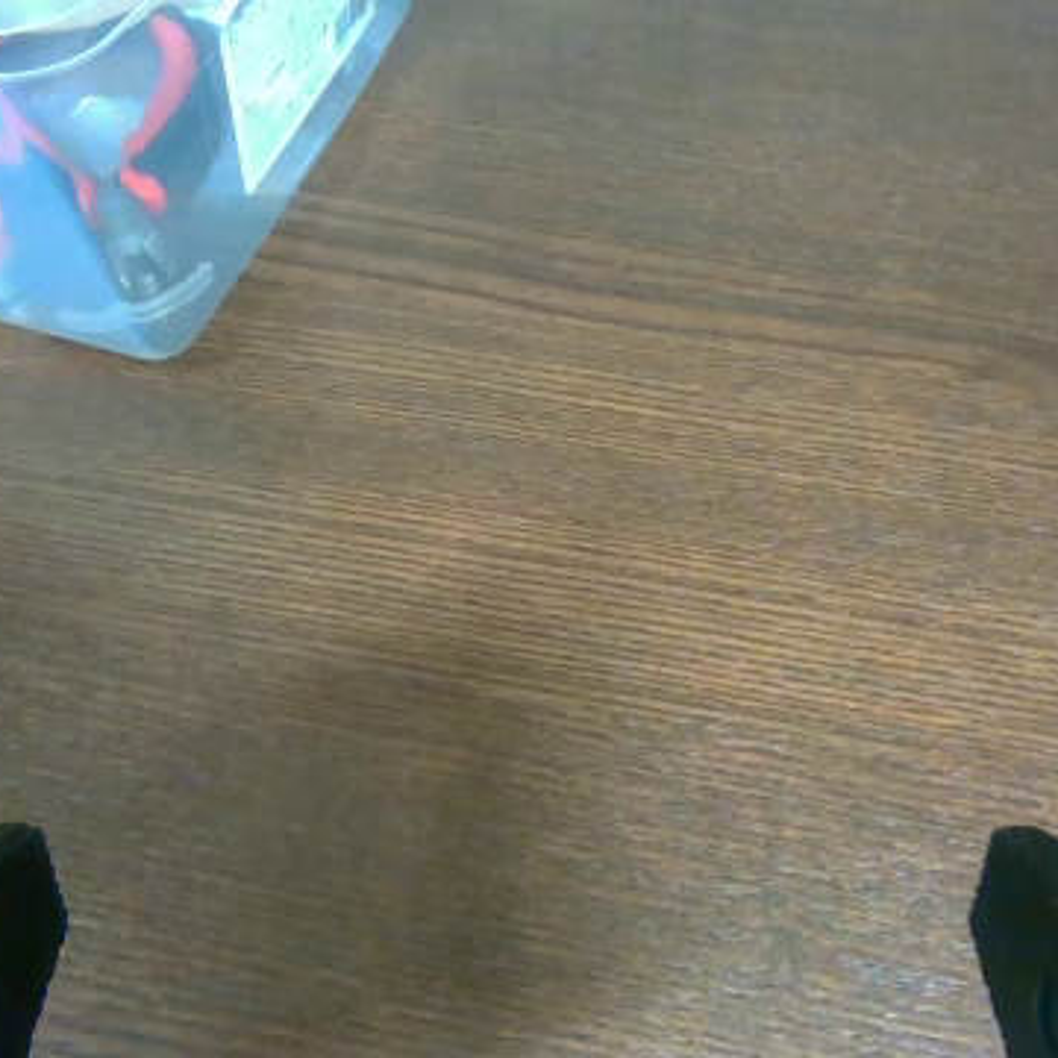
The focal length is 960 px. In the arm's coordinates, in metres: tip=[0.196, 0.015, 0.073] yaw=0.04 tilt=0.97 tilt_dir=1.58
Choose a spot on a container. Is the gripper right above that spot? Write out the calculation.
Container: at (27, 160)
Spot straight below the gripper: (491, 972)
Gap right in the image ≈ -0.096 m
Gap up in the image ≈ 0.140 m
Image right, in the arm's axes = (cos(yaw), sin(yaw)) = (cos(0.04), sin(0.04)) = (0.999, 0.040)
Image up, in the arm's axes = (-sin(yaw), cos(yaw)) = (-0.040, 0.999)
Move = gap right × image right + gap up × image up = -0.096 × (0.999, 0.040) + 0.140 × (-0.040, 0.999) = (-0.102, 0.136) m
New position = tip + move = (0.196, 0.015) + (-0.102, 0.136) = (0.094, 0.151) m
Length of the move = √((-0.102)² + 0.136²) = 0.170 m
Lined up (within 0.02 m)? 0.170 ≥ 0.02, so no
